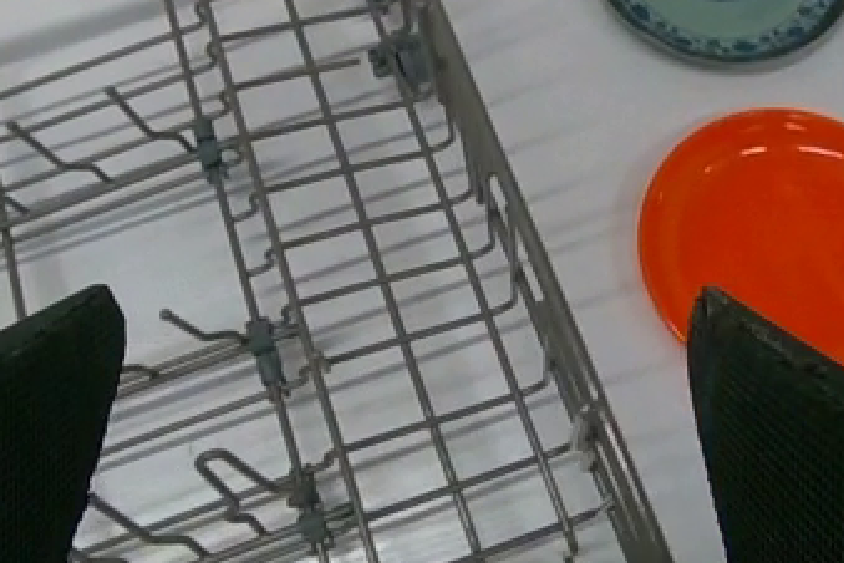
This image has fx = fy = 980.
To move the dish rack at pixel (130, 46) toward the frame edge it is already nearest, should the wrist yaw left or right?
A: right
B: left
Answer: A
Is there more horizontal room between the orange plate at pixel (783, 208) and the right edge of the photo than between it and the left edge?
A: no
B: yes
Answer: A
